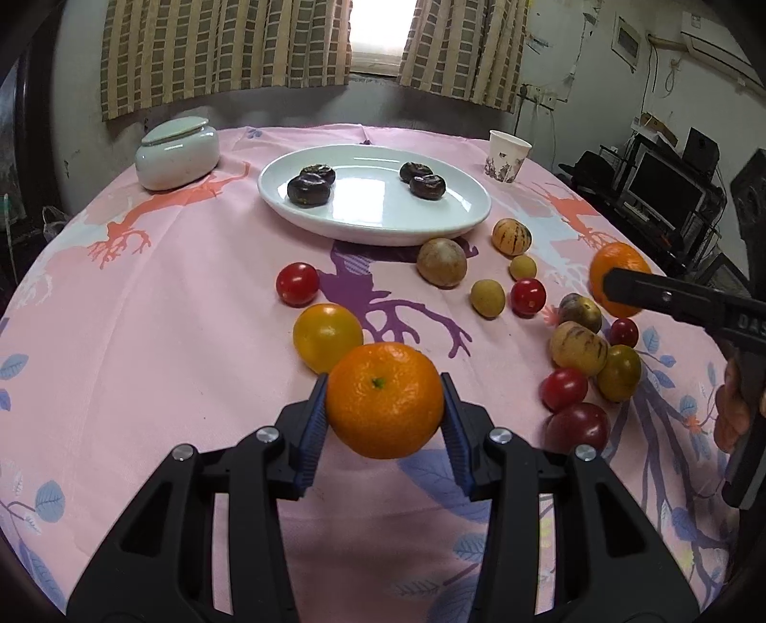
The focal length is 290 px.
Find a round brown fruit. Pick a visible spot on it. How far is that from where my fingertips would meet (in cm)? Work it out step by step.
Where the fingertips would meet: at (382, 380), depth: about 13.1 cm
Round brown fruit: at (443, 264), depth: about 21.4 cm
Forward = object depth - fingertip depth = 21.4 - 13.1 = 8.3 cm
Right of the fingertips: about 4.5 cm
Down from the fingertips: about -6.4 cm
Distance = sqrt(forward^2 + right^2 + down^2) = sqrt(8.3^2 + 4.5^2 + (-6.4)^2) = 11.4 cm
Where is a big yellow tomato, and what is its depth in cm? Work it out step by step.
Position in the image: (325, 331)
Edges: (299, 355), (351, 312)
Size in pixels = sqrt((351 - 299)^2 + (355 - 312)^2) = 67 px
Real size: about 3.7 cm
Depth = focal length * real size / size in pixels = 290 * 3.7 / 67 = 16.0 cm
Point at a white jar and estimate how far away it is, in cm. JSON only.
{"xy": [182, 150], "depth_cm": 28.3}
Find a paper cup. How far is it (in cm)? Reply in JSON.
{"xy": [506, 156], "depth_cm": 38.8}
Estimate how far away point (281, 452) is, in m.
0.073
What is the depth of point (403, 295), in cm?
21.4
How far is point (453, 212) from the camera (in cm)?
31.7
